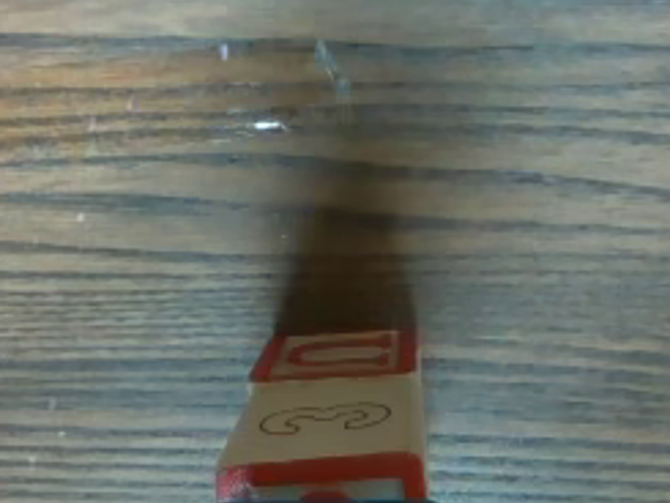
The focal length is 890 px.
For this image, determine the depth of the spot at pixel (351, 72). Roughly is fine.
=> 17 cm.
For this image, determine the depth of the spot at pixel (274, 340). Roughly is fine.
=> 18 cm.
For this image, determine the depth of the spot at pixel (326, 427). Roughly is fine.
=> 13 cm.
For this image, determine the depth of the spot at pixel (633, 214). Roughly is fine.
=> 17 cm.
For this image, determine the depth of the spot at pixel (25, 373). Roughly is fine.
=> 19 cm.
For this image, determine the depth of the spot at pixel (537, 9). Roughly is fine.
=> 17 cm.
